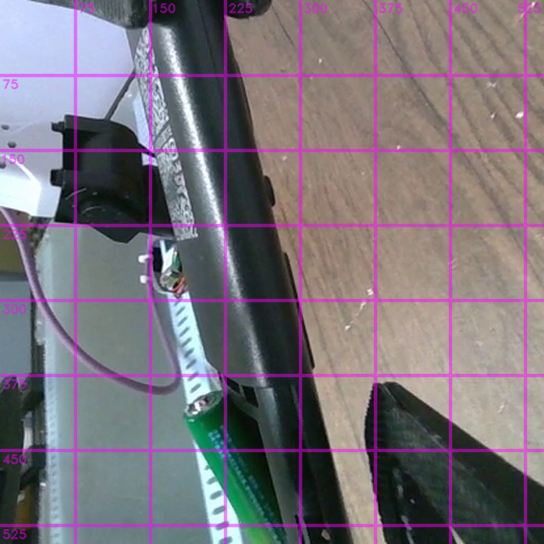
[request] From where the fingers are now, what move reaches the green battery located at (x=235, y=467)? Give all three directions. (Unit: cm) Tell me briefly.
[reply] I'd say 0.4 centimeters to the right, 1.3 centimeters down and 0.1 centimeters back.
